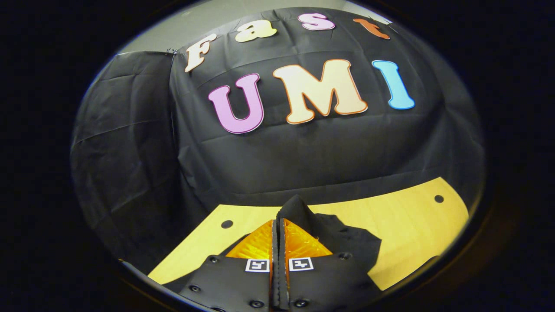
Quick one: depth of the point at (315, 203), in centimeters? 69.3
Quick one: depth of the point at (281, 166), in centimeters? 64.8
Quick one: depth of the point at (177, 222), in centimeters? 69.5
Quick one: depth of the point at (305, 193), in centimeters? 67.8
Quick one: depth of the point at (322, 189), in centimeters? 65.1
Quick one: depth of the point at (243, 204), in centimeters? 79.7
